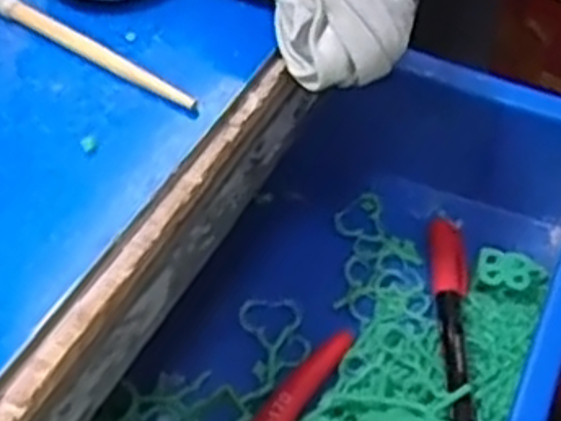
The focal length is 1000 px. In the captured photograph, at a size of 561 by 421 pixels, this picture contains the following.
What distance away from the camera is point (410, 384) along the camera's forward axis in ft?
1.34

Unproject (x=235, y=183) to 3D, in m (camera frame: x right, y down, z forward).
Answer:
(-0.015, -0.009, 0.349)

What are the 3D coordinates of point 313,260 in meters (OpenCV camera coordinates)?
(0.016, 0.023, 0.454)

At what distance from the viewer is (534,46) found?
0.68m

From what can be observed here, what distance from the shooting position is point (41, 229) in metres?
0.30

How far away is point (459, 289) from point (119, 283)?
188 millimetres

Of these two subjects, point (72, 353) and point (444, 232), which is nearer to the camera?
point (72, 353)

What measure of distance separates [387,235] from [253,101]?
0.474 ft

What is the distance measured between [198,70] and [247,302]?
5.26 inches

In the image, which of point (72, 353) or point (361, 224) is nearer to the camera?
point (72, 353)

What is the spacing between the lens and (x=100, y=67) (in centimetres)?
34.0

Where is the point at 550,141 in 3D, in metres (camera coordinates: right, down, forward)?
(0.116, -0.030, 0.419)

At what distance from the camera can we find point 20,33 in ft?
1.16

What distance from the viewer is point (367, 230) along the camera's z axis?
45.9 cm

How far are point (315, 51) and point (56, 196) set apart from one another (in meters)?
0.09

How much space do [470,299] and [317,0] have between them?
0.561ft

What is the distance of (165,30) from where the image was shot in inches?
13.84

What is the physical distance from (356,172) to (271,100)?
0.14m

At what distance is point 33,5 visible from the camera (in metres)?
0.36

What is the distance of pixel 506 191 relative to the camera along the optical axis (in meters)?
0.46
